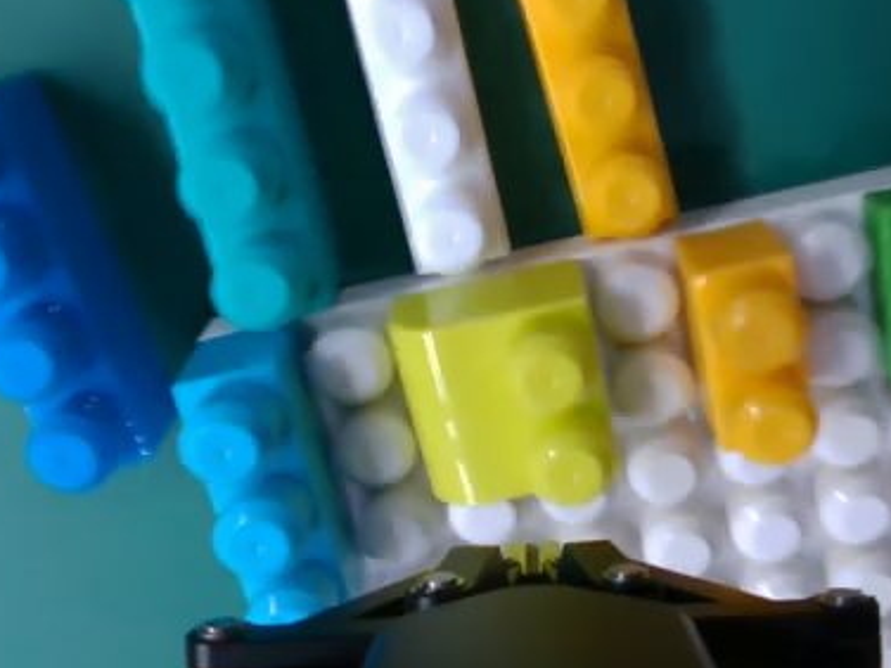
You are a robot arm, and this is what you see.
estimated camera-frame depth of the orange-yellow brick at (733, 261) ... 32 cm
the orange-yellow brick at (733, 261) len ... 8 cm
